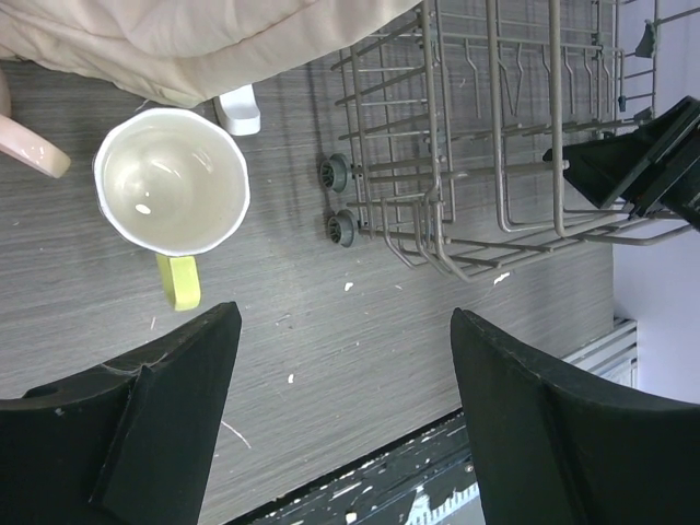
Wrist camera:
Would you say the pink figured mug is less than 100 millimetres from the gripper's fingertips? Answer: Nope.
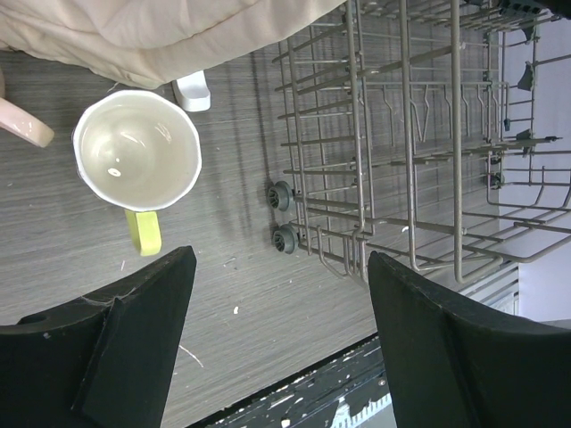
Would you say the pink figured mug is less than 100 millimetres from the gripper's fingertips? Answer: Nope.
